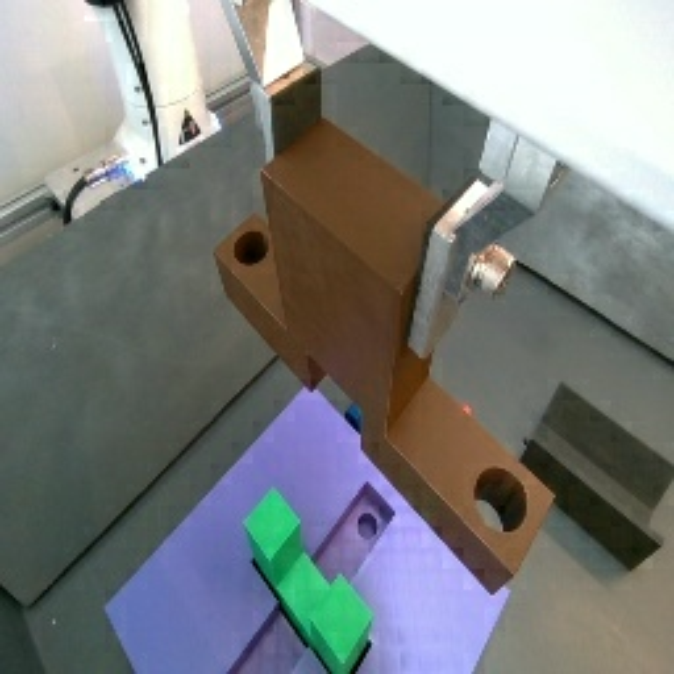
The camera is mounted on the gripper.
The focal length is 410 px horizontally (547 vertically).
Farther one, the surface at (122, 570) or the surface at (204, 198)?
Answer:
The surface at (204, 198)
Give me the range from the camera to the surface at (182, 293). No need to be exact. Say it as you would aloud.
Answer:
Forty-five centimetres
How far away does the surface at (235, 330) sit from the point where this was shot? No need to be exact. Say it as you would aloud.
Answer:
Forty-eight centimetres
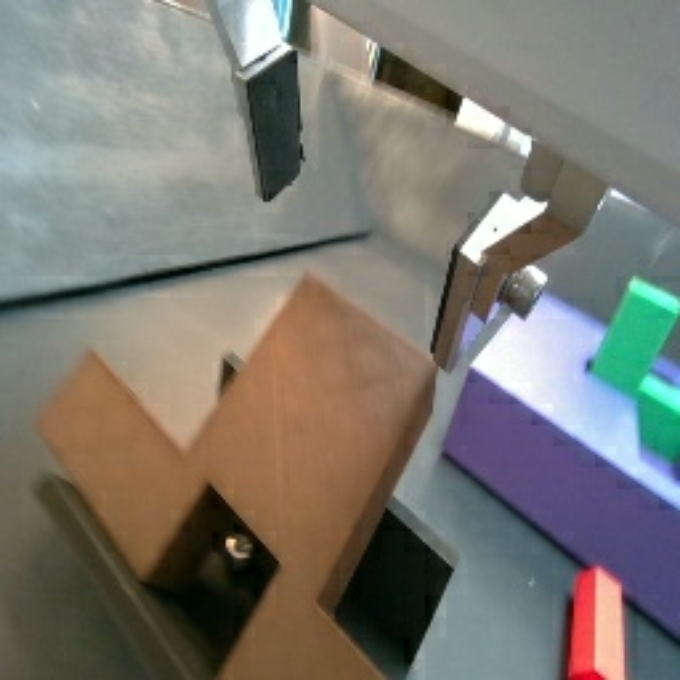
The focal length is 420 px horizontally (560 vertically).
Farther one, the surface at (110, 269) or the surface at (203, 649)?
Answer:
The surface at (110, 269)
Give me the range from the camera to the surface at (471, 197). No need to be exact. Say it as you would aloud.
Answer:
Fifty-four centimetres
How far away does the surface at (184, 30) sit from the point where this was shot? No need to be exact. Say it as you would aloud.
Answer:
Forty-one centimetres
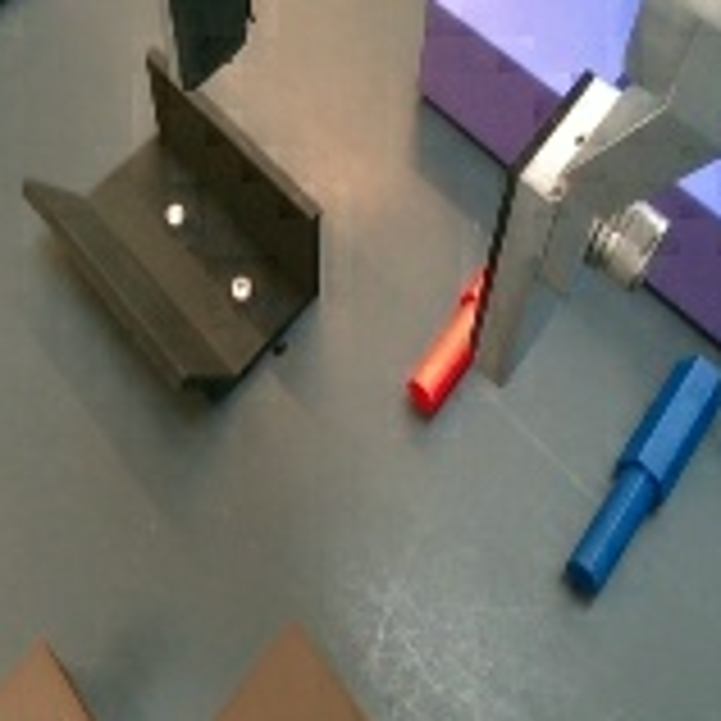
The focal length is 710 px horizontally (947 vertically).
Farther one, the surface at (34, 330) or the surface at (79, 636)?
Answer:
The surface at (34, 330)
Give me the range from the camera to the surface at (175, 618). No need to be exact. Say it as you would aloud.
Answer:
Twenty-nine centimetres
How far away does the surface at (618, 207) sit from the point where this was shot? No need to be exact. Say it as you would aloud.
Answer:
Eleven centimetres
